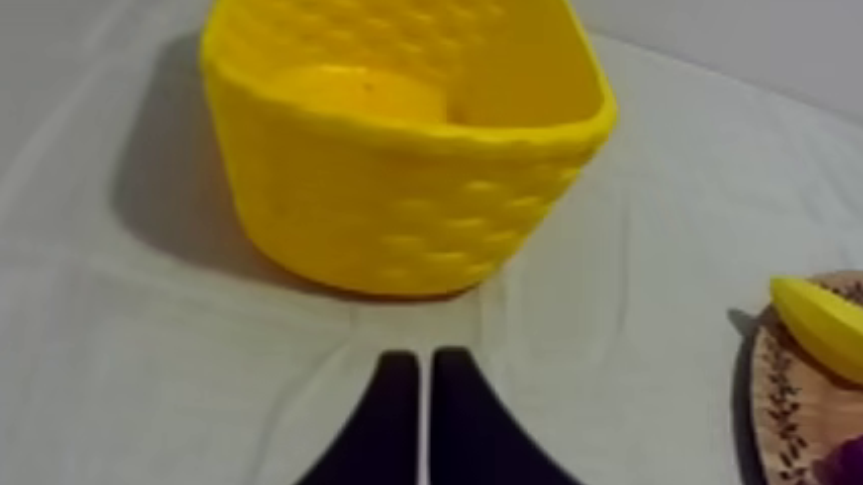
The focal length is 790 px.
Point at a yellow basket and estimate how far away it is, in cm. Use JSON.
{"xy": [411, 100], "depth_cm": 51.9}
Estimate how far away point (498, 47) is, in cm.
49.0
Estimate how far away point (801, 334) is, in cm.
40.8
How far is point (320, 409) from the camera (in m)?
0.336
